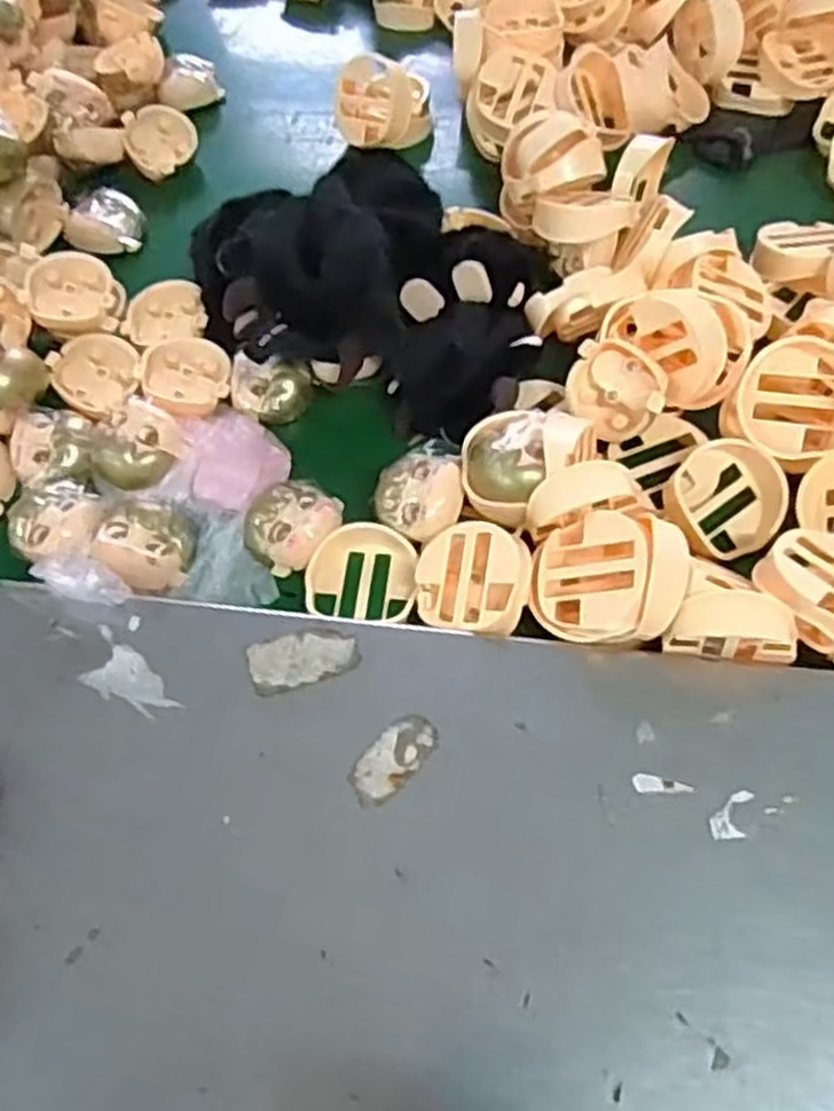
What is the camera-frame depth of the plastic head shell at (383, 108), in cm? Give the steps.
Edges: (334, 102), (429, 102)
True size across the line of sight ≈ 6.5 cm
Size in the image = 429 - 334 = 95 px
Focal length ≈ 870 px
Distance from the camera = focal length × true size / size in the image = 870 × 6.5 / 95 = 59.5 cm
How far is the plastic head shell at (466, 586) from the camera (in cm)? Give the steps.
Edges: (414, 578), (532, 578)
True size across the line of sight ≈ 5.6 cm
Size in the image = 532 - 414 = 118 px
Distance from the camera = focal length × true size / size in the image = 870 × 5.6 / 118 = 41.3 cm
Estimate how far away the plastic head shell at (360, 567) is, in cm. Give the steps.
Edges: (304, 572), (415, 571)
True size across the line of sight ≈ 5.5 cm
Size in the image = √((415 - 304)² + (572 - 571)²) = 111 px
Distance from the camera = focal length × true size / size in the image = 870 × 5.5 / 111 = 43.1 cm
